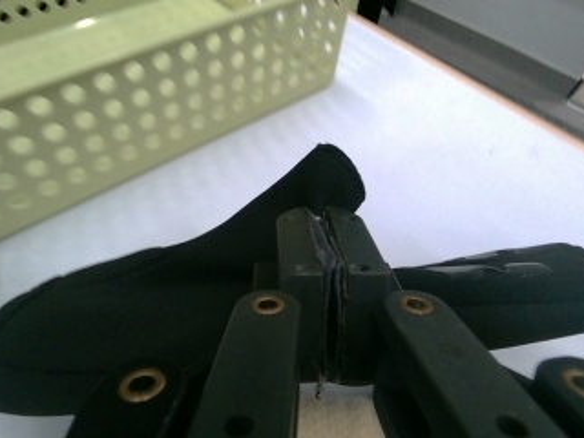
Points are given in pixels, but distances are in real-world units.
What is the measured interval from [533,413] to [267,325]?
0.129 feet

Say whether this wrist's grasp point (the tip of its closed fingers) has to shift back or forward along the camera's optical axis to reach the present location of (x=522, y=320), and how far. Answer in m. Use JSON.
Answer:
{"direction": "forward", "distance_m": 0.025}

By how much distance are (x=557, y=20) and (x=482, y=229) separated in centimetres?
131.1

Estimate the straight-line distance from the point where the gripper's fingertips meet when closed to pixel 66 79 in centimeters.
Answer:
14.0

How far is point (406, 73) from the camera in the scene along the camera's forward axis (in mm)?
316

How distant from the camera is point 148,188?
0.234m

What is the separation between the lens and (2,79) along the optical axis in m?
0.278

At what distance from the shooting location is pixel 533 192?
25.1cm

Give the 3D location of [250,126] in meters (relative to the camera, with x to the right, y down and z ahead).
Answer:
(-0.028, -0.063, 0.269)

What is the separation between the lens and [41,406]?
132mm

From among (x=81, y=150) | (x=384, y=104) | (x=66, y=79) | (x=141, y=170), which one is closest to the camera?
(x=66, y=79)

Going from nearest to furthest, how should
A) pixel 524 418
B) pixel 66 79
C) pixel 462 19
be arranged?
pixel 524 418, pixel 66 79, pixel 462 19

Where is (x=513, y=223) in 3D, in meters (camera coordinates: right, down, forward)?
(0.130, 0.003, 0.236)

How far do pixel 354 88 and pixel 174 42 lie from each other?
0.498 feet

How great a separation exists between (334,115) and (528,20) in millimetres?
1300

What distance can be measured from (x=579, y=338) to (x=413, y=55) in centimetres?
24.0

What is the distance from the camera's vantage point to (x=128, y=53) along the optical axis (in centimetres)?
18.2

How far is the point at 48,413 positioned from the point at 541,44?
1535 mm

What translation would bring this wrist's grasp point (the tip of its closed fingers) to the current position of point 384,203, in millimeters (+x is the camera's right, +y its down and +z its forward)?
(49, -18, 125)

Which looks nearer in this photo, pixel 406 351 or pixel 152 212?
pixel 406 351

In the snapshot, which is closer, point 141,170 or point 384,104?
point 141,170

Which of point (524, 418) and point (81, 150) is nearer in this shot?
point (524, 418)

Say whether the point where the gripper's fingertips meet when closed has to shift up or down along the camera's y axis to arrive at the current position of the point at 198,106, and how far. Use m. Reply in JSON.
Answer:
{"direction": "up", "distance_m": 0.075}

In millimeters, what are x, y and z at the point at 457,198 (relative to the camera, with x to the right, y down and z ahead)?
(101, -13, 244)

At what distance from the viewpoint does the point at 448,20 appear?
1398 mm

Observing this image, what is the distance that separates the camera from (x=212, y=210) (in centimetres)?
22.7

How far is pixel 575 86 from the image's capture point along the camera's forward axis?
1.273 metres
